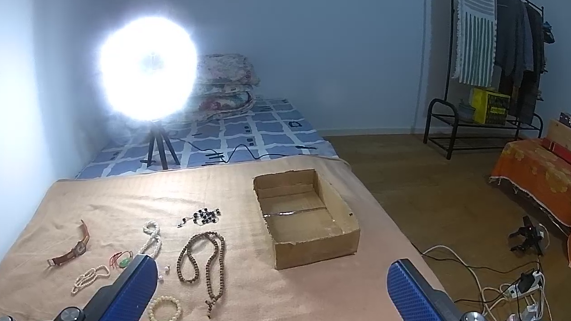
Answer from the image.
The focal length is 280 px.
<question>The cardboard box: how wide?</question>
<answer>18.1 centimetres.</answer>
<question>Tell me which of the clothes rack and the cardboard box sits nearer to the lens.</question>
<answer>The cardboard box.</answer>
